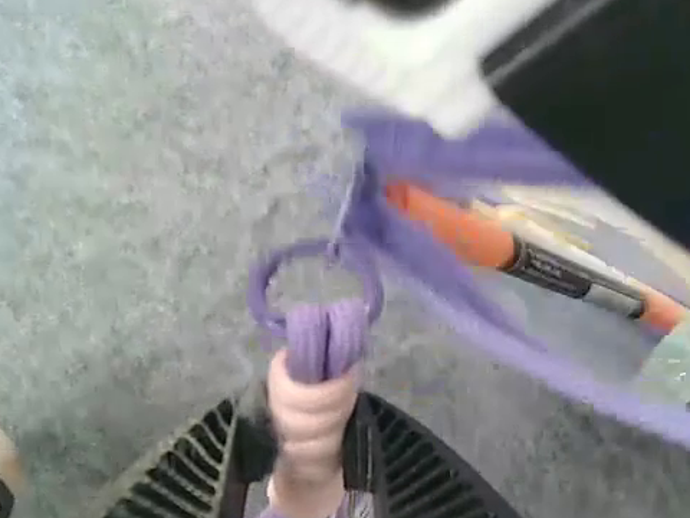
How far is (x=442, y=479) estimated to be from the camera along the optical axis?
10.0cm

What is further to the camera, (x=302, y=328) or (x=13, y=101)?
(x=13, y=101)

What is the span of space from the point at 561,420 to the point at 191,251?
0.180 metres

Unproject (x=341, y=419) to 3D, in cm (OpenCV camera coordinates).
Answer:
(-0.1, 2.9, 11.7)

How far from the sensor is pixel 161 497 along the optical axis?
0.093 m

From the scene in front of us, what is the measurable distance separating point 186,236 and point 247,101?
96 mm

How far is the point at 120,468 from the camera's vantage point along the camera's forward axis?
0.246 meters

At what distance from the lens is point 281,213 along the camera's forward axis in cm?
31.9

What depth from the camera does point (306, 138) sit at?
348 millimetres

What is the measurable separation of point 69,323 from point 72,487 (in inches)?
2.84

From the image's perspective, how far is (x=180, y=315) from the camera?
285mm

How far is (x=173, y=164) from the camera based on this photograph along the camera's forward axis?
335 mm

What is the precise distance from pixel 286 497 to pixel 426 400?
0.148m

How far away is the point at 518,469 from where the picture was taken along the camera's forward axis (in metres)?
0.248

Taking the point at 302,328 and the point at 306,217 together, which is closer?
the point at 302,328

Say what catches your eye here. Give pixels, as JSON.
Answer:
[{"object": "orange pen", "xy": [463, 232]}, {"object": "pouch", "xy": [557, 361]}]

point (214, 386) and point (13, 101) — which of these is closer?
point (214, 386)

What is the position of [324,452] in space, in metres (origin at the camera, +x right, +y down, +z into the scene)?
(-0.004, 0.036, 0.118)
